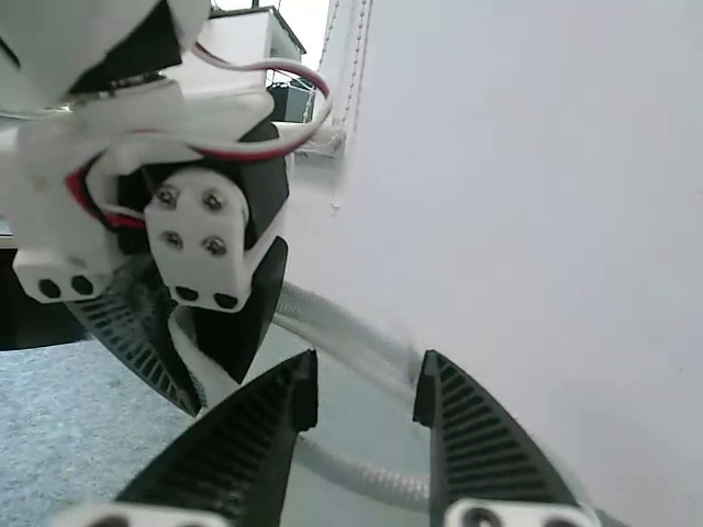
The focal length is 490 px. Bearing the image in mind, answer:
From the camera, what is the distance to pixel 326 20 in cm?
51.7

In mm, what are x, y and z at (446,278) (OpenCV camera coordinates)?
(74, 12, 435)

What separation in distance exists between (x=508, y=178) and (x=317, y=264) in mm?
230

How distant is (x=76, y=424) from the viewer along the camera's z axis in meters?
0.366

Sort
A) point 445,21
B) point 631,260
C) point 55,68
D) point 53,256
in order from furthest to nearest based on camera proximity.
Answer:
point 445,21 > point 631,260 > point 53,256 > point 55,68

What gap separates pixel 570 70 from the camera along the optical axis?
1.191ft

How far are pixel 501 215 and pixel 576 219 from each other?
0.058m

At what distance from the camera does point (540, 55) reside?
377 mm

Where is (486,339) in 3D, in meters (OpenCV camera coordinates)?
(0.104, 0.063, 0.415)

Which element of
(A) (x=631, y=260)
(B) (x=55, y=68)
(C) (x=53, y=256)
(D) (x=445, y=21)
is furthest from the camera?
(D) (x=445, y=21)

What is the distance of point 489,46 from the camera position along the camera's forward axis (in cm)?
40.5

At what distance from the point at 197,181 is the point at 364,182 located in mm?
390

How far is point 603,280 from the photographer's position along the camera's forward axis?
1.159ft

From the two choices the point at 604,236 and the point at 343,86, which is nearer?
the point at 604,236

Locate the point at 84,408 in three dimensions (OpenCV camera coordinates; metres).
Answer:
(-0.216, 0.112, 0.386)

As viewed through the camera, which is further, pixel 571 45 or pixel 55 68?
pixel 571 45

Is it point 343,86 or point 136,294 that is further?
point 343,86

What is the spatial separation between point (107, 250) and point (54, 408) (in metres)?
0.328

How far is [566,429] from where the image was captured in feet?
1.239

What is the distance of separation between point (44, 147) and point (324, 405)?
37.4 centimetres

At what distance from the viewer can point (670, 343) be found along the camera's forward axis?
32.9cm

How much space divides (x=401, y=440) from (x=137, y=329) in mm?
314

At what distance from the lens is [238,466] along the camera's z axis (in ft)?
0.284
